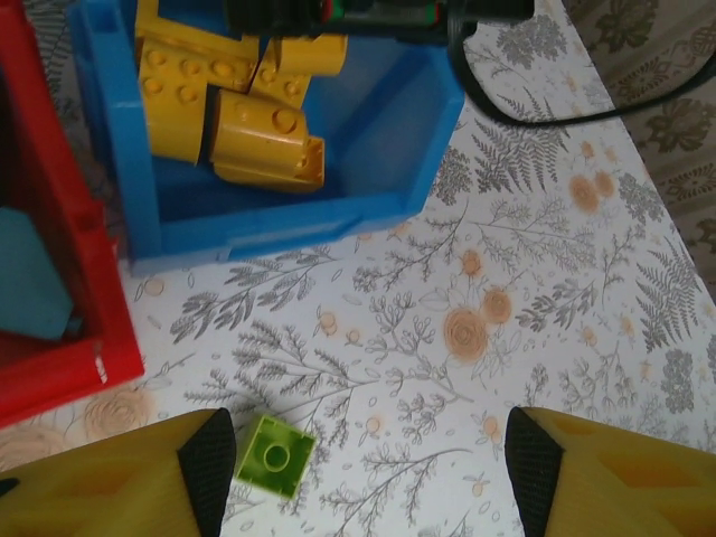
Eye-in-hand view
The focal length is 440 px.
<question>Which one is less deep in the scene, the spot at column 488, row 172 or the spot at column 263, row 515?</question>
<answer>spot at column 263, row 515</answer>
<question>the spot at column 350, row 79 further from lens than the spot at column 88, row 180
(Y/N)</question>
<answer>Y</answer>
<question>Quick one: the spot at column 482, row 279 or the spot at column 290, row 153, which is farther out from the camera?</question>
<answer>spot at column 482, row 279</answer>
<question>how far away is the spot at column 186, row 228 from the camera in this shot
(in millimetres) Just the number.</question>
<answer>188</answer>
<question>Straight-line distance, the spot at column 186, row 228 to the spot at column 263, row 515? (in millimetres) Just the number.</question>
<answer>152</answer>
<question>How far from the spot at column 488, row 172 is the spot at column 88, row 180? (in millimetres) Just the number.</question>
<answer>291</answer>
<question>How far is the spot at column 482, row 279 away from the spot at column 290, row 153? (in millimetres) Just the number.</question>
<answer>183</answer>
